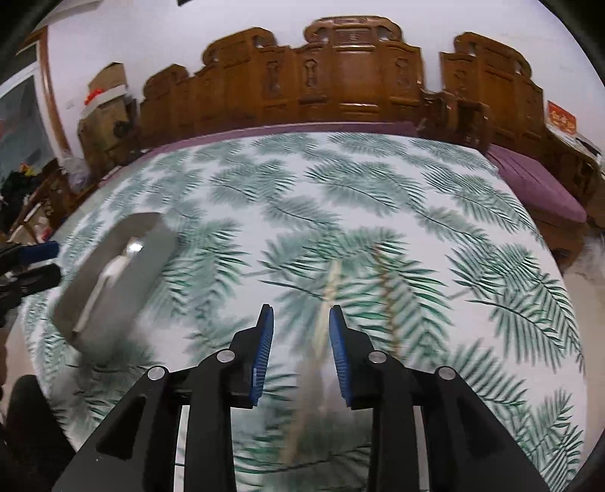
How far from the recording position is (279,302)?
0.216m

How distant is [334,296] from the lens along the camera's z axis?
21.3 centimetres

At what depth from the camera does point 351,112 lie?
40.53 inches

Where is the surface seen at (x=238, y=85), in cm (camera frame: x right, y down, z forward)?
(-37.9, -103.3, 110.7)

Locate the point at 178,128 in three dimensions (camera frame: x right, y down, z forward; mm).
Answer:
(-907, -940, 1368)

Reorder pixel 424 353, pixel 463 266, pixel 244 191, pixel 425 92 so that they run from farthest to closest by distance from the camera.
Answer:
pixel 425 92 > pixel 244 191 > pixel 463 266 > pixel 424 353

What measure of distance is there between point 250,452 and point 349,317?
0.140m

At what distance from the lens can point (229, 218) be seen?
328 mm

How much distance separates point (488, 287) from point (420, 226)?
0.381ft

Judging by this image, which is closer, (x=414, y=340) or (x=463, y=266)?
(x=414, y=340)

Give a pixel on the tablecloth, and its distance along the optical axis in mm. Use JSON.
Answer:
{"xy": [378, 181], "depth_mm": 352}

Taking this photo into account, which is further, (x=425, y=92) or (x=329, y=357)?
(x=425, y=92)

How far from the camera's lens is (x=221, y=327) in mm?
203

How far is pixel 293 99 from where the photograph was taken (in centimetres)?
108.1

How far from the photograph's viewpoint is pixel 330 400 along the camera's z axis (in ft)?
0.482

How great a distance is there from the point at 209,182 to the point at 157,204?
12.6 cm

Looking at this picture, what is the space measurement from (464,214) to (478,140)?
51.1 cm

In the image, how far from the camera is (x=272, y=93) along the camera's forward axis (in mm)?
1090
